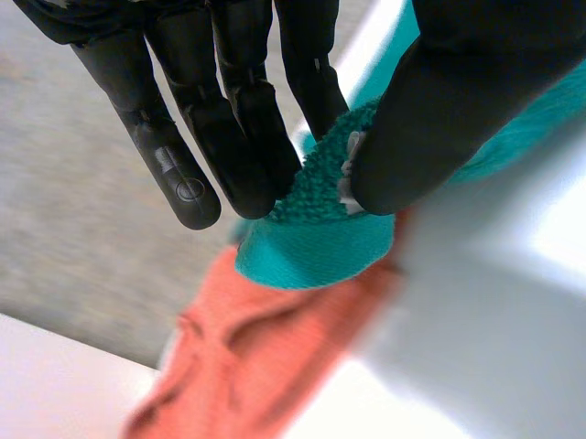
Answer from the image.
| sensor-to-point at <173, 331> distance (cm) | 61.6 |
